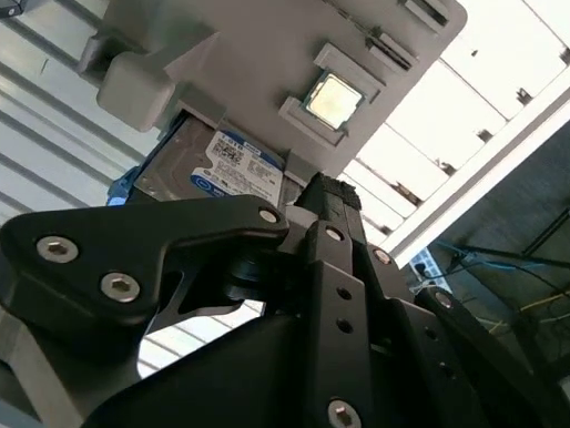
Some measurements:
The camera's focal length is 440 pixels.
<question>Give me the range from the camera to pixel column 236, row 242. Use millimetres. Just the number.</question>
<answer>107</answer>
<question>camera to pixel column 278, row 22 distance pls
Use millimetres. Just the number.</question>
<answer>321</answer>
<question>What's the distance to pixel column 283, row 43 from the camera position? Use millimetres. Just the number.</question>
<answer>328</answer>
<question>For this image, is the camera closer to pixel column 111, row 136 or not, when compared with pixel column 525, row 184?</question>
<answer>Yep</answer>
